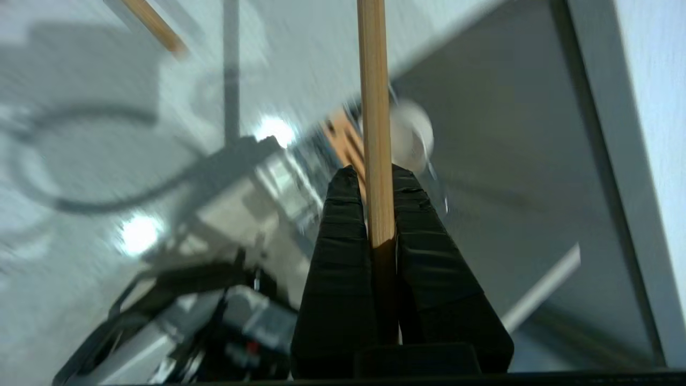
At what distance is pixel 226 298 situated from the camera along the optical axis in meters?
0.830

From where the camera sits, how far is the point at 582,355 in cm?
70.8

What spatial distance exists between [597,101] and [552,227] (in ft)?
0.841

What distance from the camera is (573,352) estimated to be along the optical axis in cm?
72.9

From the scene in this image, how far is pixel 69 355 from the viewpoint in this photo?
943mm

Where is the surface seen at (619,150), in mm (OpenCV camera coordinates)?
(303, -52, 373)

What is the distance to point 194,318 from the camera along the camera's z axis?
0.814 meters

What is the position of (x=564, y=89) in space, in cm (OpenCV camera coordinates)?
(25.7, -12.6, 39.6)

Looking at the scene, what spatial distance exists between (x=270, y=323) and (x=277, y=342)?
0.060 m

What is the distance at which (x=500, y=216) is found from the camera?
0.645 metres

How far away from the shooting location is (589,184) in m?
0.447

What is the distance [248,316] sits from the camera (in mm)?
849

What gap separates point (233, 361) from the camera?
0.876 m

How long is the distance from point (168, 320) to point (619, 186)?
2.904ft

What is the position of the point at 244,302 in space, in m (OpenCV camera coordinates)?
(-0.233, 0.253, 0.840)

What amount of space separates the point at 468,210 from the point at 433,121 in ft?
0.677
